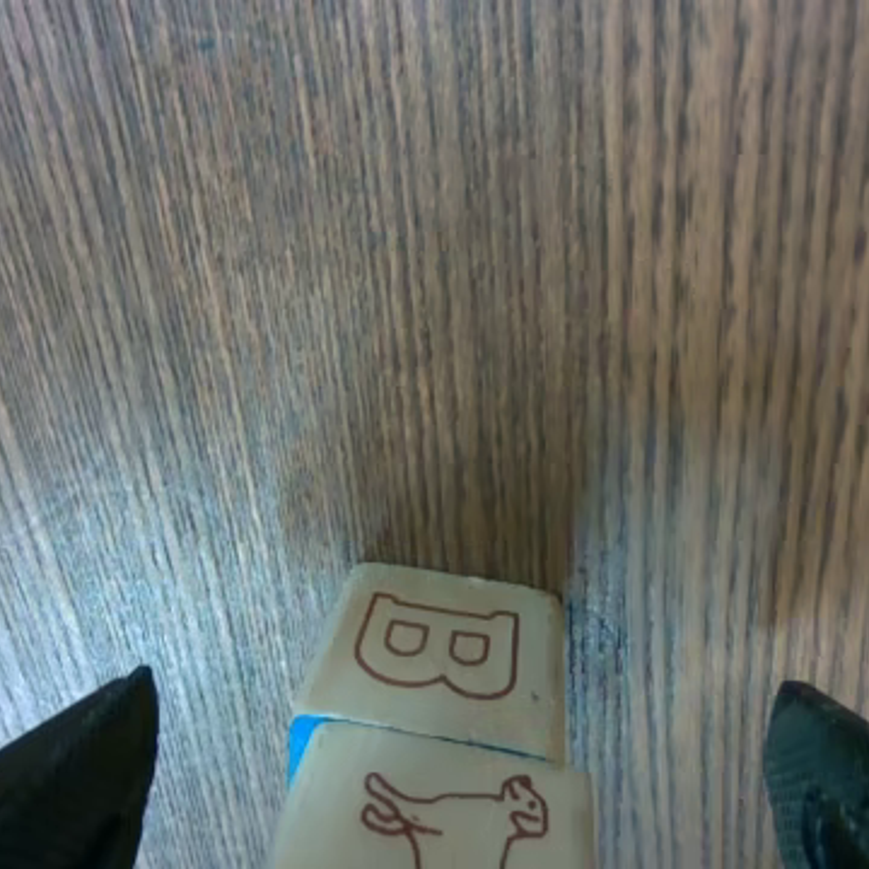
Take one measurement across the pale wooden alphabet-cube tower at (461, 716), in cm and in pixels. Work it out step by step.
True size ~ 2.9 cm
Opposite edges: (295, 716), (561, 716)
Size in the image = 561 - 295 = 266 px
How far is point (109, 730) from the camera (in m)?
0.083
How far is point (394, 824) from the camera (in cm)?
7.4
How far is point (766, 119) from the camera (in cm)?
8.3
